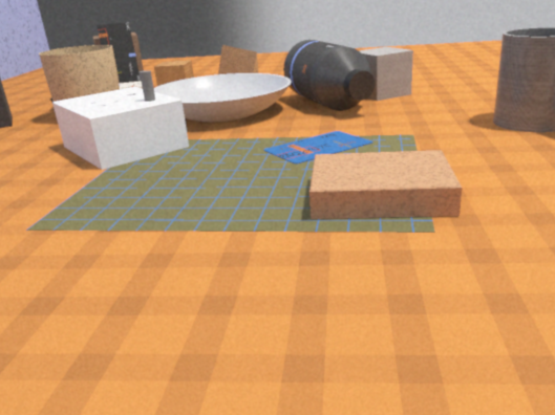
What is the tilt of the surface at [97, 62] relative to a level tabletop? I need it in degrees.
89 degrees
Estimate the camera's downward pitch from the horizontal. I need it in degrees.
23 degrees
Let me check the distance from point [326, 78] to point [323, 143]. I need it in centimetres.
11.1 cm
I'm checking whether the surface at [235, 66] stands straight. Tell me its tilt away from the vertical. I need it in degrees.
18 degrees
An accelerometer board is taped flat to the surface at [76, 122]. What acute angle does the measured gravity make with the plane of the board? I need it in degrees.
0 degrees
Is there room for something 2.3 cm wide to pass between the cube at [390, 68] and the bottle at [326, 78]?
No
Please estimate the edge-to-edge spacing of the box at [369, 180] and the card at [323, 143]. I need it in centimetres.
4.2 cm
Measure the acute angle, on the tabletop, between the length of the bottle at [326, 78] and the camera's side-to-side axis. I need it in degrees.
70 degrees
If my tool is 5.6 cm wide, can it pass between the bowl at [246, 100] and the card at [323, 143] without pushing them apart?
Yes
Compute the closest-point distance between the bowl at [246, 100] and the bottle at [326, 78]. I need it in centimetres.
0.6 cm
